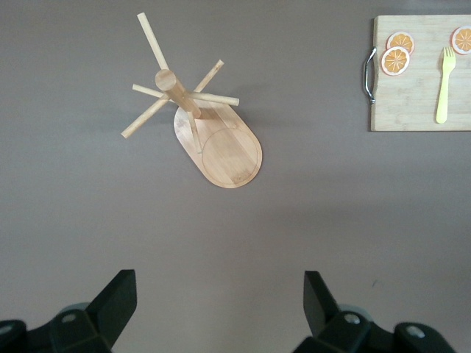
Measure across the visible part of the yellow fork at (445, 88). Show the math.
Physical size ≈ 15.6 cm
Endpoints: (442, 122), (450, 47)
Size in the image = √((450 − 442)² + (122 − 47)²) = 75 px
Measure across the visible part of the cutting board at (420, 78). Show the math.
Physical size ≈ 23.7 cm
Endpoints: (420, 15), (420, 130)
Size in the image = 130 − 15 = 115 px
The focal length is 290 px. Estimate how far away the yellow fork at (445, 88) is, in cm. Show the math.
Distance = focal length × physical size ÷ size in the image = 290 × 15.6 ÷ 75 = 60.3 cm
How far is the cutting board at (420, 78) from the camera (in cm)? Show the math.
Distance = focal length × physical size ÷ size in the image = 290 × 23.7 ÷ 115 = 59.8 cm
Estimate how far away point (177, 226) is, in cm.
63.5
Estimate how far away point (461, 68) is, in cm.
60.3
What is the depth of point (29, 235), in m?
0.63
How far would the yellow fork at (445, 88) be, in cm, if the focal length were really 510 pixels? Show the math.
Distance = focal length × physical size ÷ size in the image = 510 × 15.6 ÷ 75 = 106.1 cm
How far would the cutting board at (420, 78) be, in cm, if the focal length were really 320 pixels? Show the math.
Distance = focal length × physical size ÷ size in the image = 320 × 23.7 ÷ 115 = 65.9 cm
